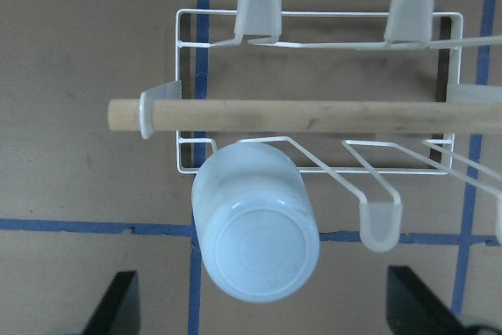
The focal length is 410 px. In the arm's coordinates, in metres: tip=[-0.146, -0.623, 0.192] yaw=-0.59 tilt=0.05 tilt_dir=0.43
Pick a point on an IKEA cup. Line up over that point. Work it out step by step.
IKEA cup: at (254, 241)
Spot straight below the gripper: (253, 248)
Gap right in the image ≈ 0.000 m
Gap up in the image ≈ 0.004 m
Image right, in the arm's axes = (cos(yaw), sin(yaw)) = (cos(-0.59), sin(-0.59)) = (0.831, -0.556)
Image up, in the arm's axes = (-sin(yaw), cos(yaw)) = (0.556, 0.831)
Move = gap right × image right + gap up × image up = 0.000 × (0.831, -0.556) + 0.004 × (0.556, 0.831) = (0.002, 0.003) m
Goal = tip + move = (-0.146, -0.623) + (0.002, 0.003) = (-0.144, -0.620) m
Length of the move = √(0.002² + 0.003²) = 0.004 m
Lined up before moving (within 0.02 m)? 0.004 < 0.02, so yes
